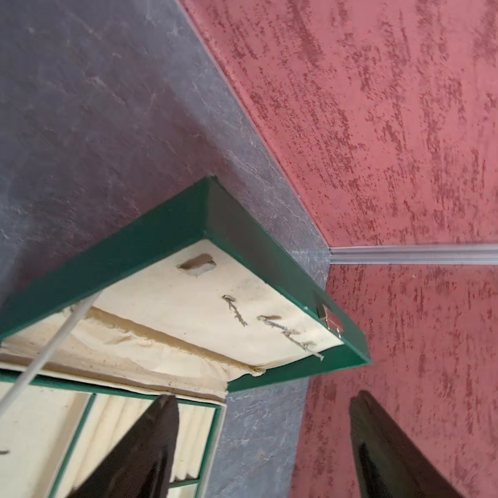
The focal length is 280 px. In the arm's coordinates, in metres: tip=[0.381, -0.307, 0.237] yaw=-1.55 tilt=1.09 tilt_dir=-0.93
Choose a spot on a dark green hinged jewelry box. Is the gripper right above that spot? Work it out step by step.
Dark green hinged jewelry box: pixel (209, 317)
Spot straight below the gripper: (48, 339)
Offset right in the image: about 0.068 m
Offset up in the image: about 0.011 m
Image right, in the arm's axes = (cos(yaw), sin(yaw)) = (cos(-1.55), sin(-1.55)) = (0.021, -1.000)
Image up, in the arm's axes = (-sin(yaw), cos(yaw)) = (1.000, 0.021)
Move = offset right * image right + offset up * image up = 0.068 * (0.021, -1.000) + 0.011 * (1.000, 0.021) = (0.012, -0.068) m
Goal = tip + move = (0.381, -0.307) + (0.012, -0.068) = (0.393, -0.375) m
Length of the move = sqrt(0.012^2 + (-0.068)^2) = 0.069 m
Lined up (within 0.02 m)? 0.069 >= 0.02, so no
